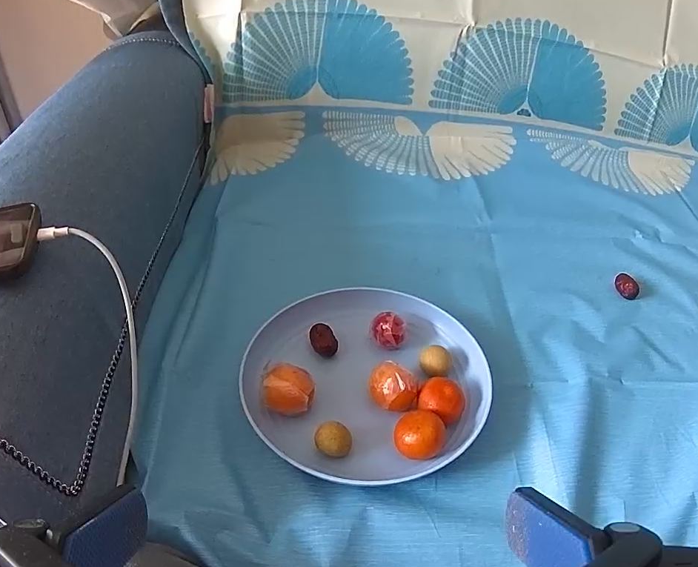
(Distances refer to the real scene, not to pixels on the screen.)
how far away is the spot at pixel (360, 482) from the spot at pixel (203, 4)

0.661 metres

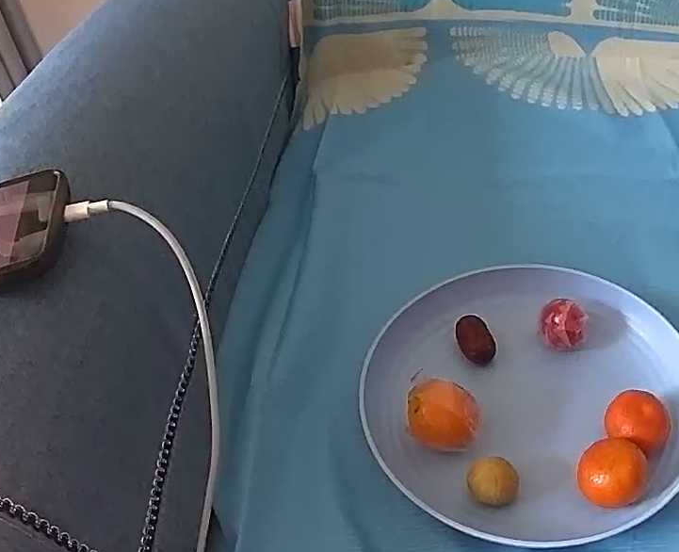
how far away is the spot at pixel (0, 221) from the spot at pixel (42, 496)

0.145 metres

